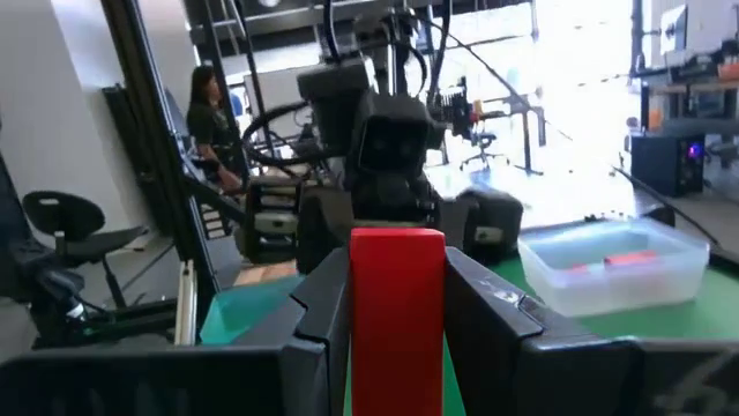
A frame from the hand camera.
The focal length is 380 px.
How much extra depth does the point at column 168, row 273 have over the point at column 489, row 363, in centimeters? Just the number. 296.9
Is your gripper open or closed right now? It is closed around a red block.
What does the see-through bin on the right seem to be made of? Translucent plastic
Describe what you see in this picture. A black gripper holds a red rectangular block over a green surface with a clear bin on it, with robotic equipment, chairs and a person in the bright workspace behind.
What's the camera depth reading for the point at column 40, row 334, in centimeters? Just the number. 57.9
